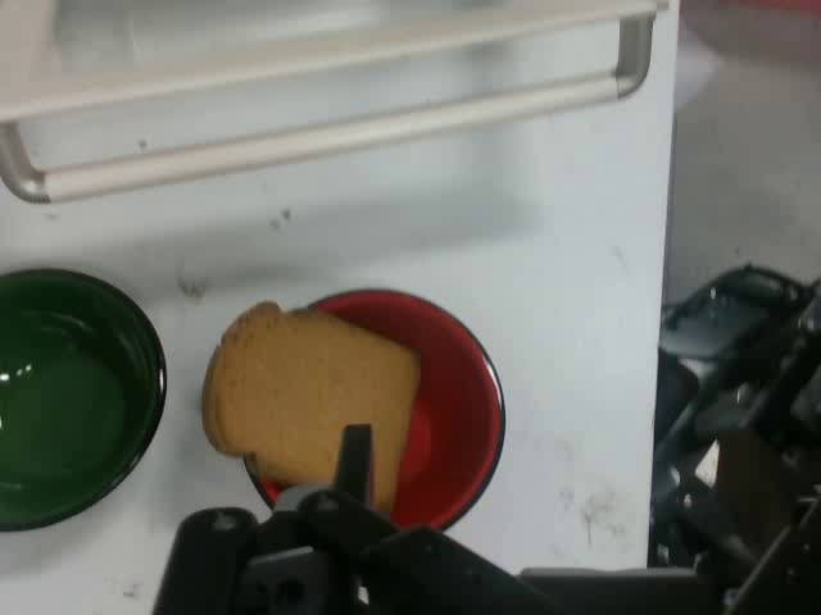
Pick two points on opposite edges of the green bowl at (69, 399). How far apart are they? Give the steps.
True span ≈ 14.5 cm
Opposite edges: (83, 274), (83, 510)
Apparent span = 510 - 274 = 236 px
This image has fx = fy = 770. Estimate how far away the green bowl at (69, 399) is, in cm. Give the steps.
Depth = focal length * true span / apparent span = 770 * 14.5 / 236 = 47.3 cm
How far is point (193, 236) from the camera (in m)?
0.566
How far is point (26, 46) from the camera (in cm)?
45.7
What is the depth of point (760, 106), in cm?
136.3
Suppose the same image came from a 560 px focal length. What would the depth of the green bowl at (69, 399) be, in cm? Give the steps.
Depth = focal length * true span / apparent span = 560 * 14.5 / 236 = 34.4 cm
